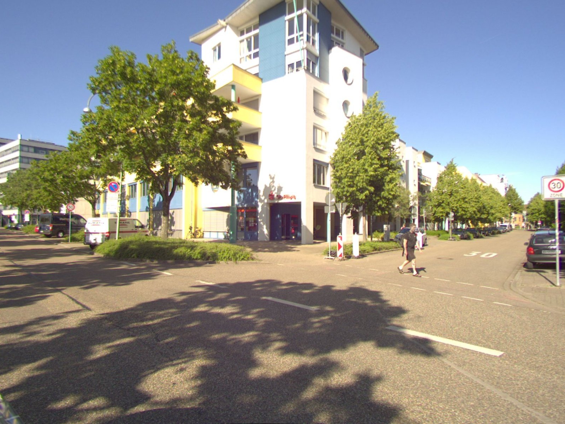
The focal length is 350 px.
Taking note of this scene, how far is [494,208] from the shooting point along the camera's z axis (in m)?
59.4

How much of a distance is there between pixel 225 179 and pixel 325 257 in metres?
6.26

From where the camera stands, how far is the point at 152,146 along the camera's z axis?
18546 mm

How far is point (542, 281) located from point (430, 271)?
3222 millimetres

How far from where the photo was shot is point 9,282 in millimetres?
9030

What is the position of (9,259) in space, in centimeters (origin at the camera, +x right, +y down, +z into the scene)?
(-1216, 207, 1504)

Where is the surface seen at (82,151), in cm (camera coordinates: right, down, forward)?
(-1637, -478, 2796)

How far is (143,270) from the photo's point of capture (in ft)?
39.7

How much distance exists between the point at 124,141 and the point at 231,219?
12706mm

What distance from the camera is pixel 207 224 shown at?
1253 inches

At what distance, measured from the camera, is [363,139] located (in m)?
21.7

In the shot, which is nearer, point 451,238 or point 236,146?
point 236,146

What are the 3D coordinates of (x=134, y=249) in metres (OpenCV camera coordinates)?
(-6.63, 1.62, 15.38)

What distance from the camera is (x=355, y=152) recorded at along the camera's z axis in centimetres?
2228

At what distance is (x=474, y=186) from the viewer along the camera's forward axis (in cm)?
5244

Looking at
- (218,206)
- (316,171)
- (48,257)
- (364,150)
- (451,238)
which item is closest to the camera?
(48,257)

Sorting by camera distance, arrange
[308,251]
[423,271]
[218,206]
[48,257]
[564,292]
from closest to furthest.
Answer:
1. [564,292]
2. [423,271]
3. [48,257]
4. [308,251]
5. [218,206]

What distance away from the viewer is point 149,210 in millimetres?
37160

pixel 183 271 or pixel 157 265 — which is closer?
pixel 183 271

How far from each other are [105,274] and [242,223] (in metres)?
19.0

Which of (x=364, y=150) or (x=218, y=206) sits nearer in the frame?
(x=364, y=150)

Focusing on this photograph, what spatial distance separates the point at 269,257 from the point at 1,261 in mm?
11715

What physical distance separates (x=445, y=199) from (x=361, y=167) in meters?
25.6
